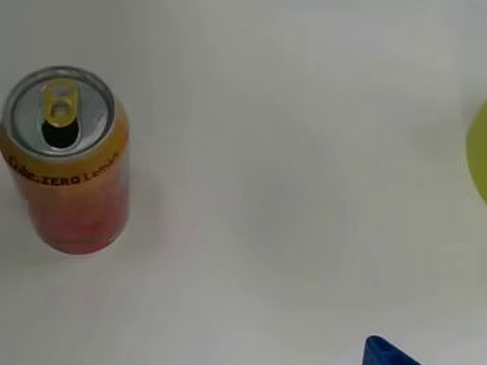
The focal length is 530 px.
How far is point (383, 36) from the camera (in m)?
0.470
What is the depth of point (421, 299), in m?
0.370
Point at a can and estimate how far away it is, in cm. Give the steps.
Location: (67, 144)
Edge pixels: (6, 160), (126, 160)
Size in the image = 126 - 6 = 120 px
True size: about 6.1 cm
Distance from the camera = focal length * true size / size in the image = 530 * 6.1 / 120 = 26.9 cm
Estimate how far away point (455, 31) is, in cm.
47.9
